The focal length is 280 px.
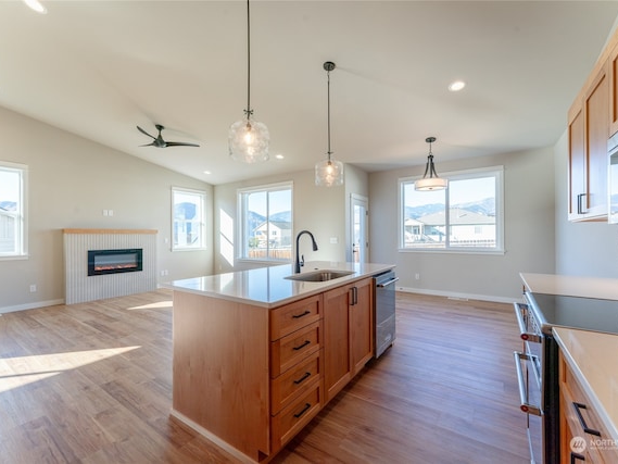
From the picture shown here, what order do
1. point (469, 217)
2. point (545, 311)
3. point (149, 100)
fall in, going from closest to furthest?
point (545, 311), point (149, 100), point (469, 217)

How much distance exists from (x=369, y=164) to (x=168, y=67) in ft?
12.8

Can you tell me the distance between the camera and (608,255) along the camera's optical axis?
8.45 feet

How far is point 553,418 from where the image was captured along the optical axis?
3.75 ft

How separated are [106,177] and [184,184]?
68.2 inches

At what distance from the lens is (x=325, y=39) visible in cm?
252

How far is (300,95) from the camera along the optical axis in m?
3.45

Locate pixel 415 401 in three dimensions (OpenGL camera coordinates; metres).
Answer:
(0.81, -1.30, -2.13)

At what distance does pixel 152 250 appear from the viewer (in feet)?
20.4

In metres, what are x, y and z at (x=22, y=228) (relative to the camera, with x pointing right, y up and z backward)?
(-4.94, 0.06, -4.64)

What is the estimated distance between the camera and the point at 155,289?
6.28 meters

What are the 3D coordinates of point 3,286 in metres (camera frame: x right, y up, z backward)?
(-5.06, -0.90, -4.46)

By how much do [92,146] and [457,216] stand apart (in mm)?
7373

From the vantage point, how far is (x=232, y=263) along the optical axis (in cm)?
745

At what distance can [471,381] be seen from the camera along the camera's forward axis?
7.89 feet

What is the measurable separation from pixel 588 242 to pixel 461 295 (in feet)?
8.15

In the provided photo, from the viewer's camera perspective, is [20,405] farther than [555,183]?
No

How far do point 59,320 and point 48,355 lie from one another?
61.8 inches

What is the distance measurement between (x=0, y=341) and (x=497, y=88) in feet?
21.0

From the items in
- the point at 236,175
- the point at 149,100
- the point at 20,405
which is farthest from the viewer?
the point at 236,175

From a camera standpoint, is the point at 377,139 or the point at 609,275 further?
the point at 377,139

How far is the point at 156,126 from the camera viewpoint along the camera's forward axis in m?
4.68

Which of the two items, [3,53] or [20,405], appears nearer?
[20,405]
